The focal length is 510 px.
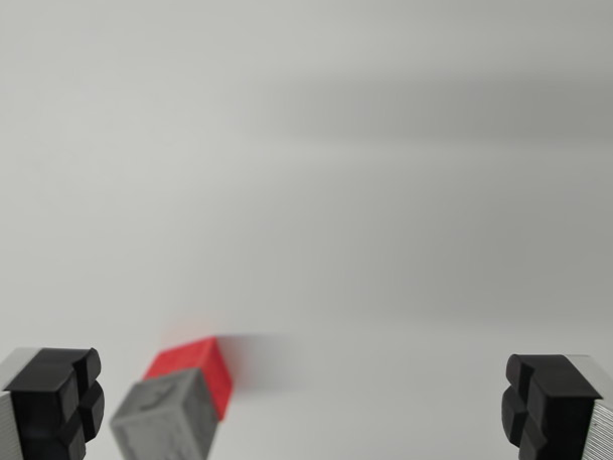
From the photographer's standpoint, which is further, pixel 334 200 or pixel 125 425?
pixel 334 200

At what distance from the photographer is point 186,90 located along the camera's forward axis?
1.323ft

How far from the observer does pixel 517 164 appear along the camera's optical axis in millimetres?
412

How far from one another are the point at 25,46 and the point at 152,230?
0.168m

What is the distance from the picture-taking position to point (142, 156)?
41.7cm

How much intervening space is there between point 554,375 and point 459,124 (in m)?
0.337

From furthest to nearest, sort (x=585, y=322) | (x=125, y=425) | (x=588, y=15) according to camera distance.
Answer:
(x=585, y=322), (x=588, y=15), (x=125, y=425)

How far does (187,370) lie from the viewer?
398 mm

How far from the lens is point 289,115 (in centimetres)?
40.6

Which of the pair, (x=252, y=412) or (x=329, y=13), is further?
(x=252, y=412)

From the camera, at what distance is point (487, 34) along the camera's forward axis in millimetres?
388

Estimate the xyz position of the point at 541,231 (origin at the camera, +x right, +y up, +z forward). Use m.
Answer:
(0.196, -0.001, 0.425)

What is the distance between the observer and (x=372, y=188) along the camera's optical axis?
1.375ft

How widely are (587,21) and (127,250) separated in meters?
0.407

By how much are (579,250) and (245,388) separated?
314 millimetres

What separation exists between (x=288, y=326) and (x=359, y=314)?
0.064 meters

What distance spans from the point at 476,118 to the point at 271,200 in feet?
0.581

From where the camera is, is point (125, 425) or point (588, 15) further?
point (588, 15)

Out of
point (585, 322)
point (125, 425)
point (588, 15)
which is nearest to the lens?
point (125, 425)

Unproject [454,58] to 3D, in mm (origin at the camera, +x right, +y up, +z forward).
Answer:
(114, 132, 393)

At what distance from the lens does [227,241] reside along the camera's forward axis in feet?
1.418

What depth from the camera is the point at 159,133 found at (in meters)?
0.412

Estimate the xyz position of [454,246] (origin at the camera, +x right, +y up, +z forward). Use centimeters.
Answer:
(12.5, -1.4, 43.0)
